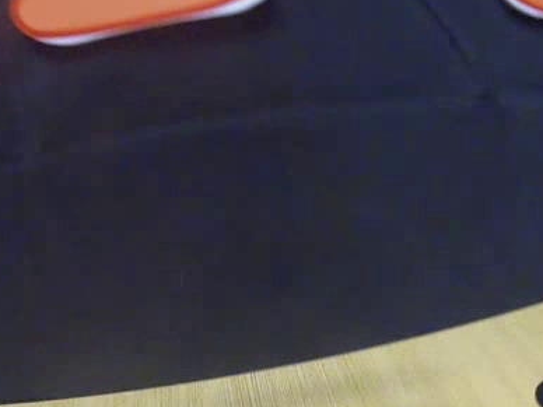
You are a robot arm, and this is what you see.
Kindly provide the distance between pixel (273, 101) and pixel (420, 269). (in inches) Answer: 8.4 inches
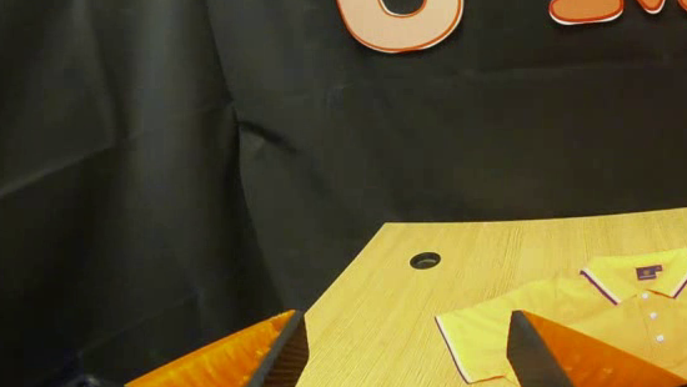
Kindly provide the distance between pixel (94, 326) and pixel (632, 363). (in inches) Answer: 34.6 inches
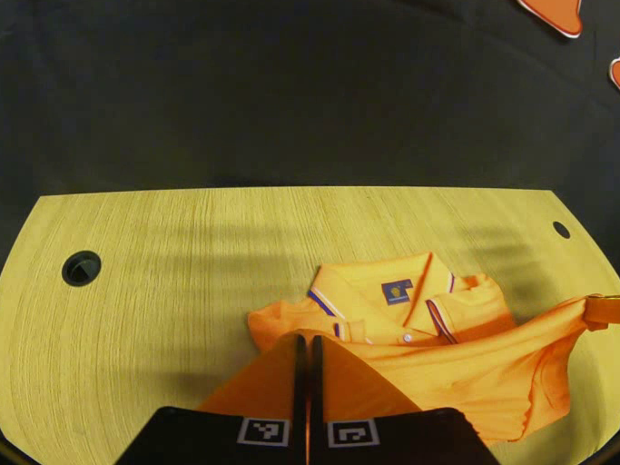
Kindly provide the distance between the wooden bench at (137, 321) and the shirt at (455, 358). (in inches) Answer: 12.9 inches
